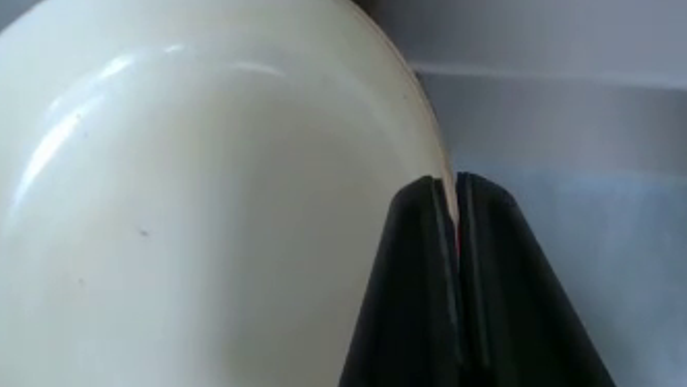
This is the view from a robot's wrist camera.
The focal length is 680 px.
**Question:** What's the z-distance of point [96, 344] from the camera?
**Answer:** I'd estimate 185 millimetres.

**Question:** Give me the range from the camera to point [580, 73].
**Answer:** Maybe 479 millimetres.

**Question:** Depth estimate for point [590, 13], please.
**Answer:** That's 486 millimetres.

**Question:** Range to point [663, 112]?
**Answer:** Point [663, 112] sits about 696 millimetres away.

**Question:** How far off is point [181, 23] from whoever took this picture?
**Answer:** 185 millimetres.

